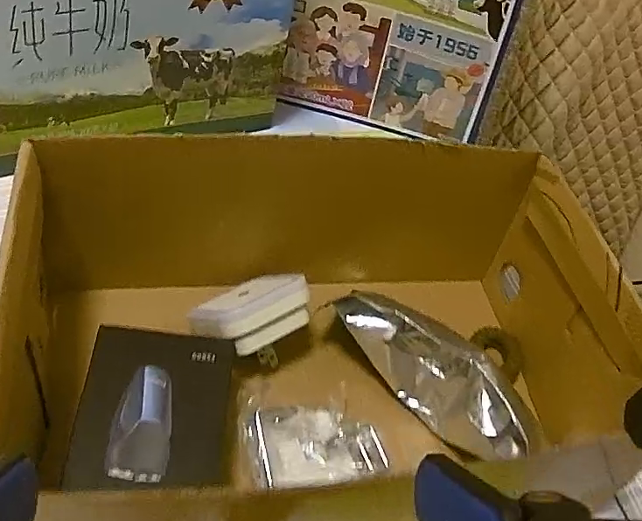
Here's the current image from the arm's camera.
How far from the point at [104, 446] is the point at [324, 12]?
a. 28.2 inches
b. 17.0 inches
b. 17.0 inches
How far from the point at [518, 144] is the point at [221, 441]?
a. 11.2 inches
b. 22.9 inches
b. 22.9 inches
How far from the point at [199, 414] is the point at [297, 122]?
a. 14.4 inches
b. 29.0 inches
a. 14.4 inches
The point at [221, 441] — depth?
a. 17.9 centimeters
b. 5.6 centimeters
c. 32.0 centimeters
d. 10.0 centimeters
c. 32.0 centimeters
